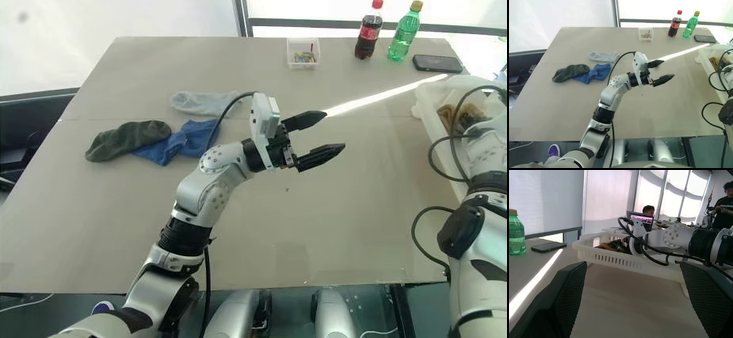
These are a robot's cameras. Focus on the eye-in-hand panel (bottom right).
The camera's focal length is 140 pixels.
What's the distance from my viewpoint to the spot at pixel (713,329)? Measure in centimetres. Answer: 6.6 cm
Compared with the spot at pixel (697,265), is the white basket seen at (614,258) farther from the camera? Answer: yep
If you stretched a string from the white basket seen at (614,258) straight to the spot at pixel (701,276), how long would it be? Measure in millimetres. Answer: 275 mm
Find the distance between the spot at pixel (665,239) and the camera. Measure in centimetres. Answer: 30.2 cm
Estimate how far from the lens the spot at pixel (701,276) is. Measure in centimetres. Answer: 7.6 cm
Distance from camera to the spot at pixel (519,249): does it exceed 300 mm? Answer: yep
